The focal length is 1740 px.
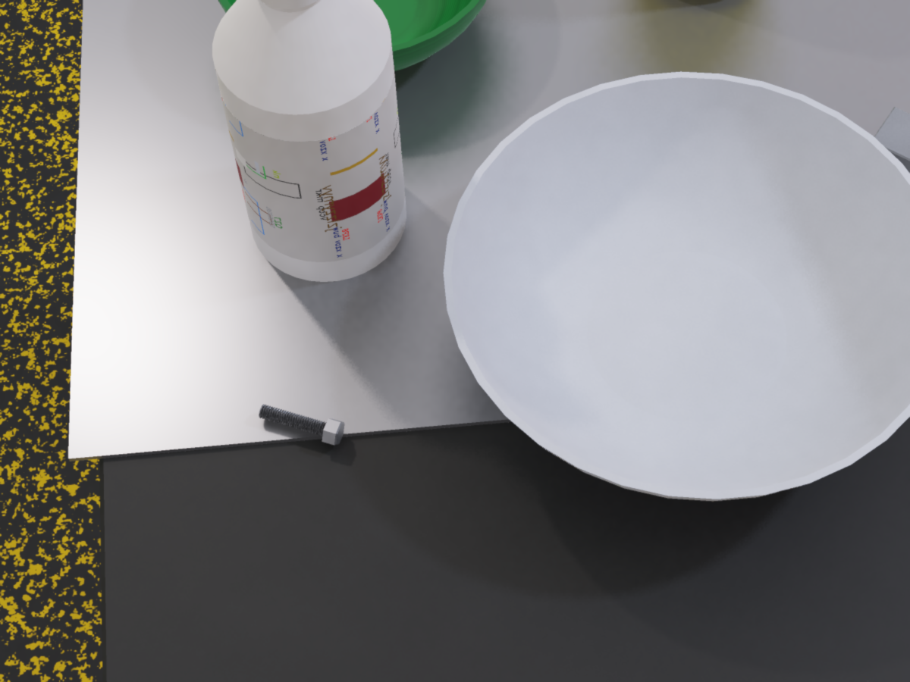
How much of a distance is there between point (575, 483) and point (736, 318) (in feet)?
0.32

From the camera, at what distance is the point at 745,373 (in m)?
0.69

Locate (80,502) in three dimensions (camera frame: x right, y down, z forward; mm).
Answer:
(-370, 160, 1716)

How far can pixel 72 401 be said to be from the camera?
27.59 inches

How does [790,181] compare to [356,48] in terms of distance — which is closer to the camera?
[356,48]

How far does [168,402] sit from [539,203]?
6.75 inches

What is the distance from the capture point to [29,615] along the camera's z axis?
1.66m

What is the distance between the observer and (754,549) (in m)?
0.66

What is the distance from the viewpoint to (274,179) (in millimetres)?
670

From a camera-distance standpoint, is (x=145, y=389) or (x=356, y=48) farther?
(x=145, y=389)

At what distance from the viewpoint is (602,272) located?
72.0 cm

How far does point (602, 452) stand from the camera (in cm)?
66.2

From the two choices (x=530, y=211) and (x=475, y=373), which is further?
(x=530, y=211)

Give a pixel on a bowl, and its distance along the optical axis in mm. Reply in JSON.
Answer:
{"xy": [688, 285], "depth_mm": 716}

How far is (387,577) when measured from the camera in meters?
0.66

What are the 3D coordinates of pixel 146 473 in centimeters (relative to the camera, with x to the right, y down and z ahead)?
(-12.2, 5.3, 68.6)

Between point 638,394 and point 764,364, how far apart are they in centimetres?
5.3

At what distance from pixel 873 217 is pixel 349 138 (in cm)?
21.5
